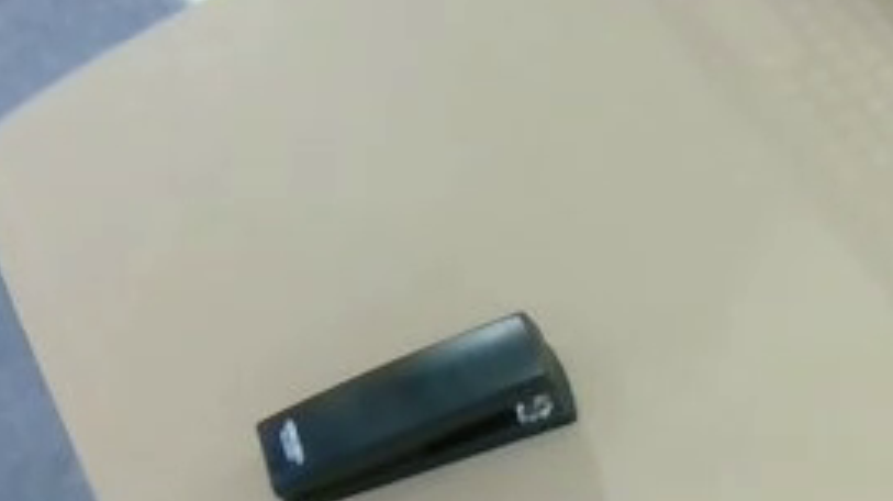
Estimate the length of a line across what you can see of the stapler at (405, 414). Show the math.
Real span ≈ 11.5 cm
Opposite edges: (265, 461), (559, 363)
Apparent span = √((559 − 265)² + (461 − 363)²) = 310 px
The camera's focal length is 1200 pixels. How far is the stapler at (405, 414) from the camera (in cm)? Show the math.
Distance = focal length × real span ÷ apparent span = 1200 × 11.5 ÷ 310 = 44.5 cm
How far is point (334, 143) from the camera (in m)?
0.515
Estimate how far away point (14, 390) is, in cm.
148.3
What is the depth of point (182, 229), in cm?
50.7
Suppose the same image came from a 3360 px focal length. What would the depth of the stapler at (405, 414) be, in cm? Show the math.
Distance = focal length × real span ÷ apparent span = 3360 × 11.5 ÷ 310 = 124.6 cm
